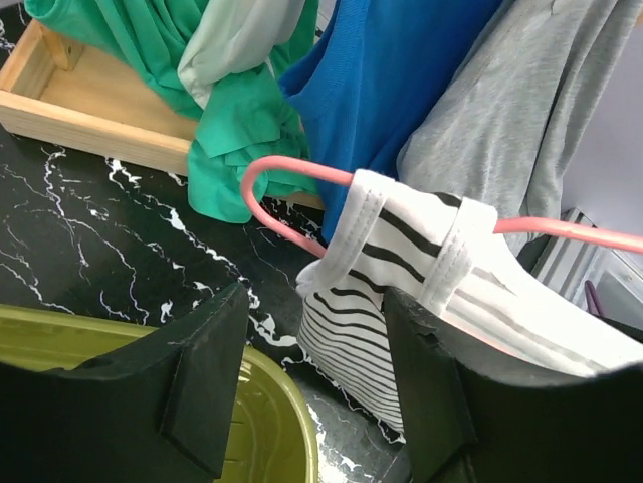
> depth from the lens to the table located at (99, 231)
~417 mm
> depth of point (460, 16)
~344 mm
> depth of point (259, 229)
~472 mm
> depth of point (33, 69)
~419 mm
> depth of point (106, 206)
~428 mm
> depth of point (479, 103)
~358 mm
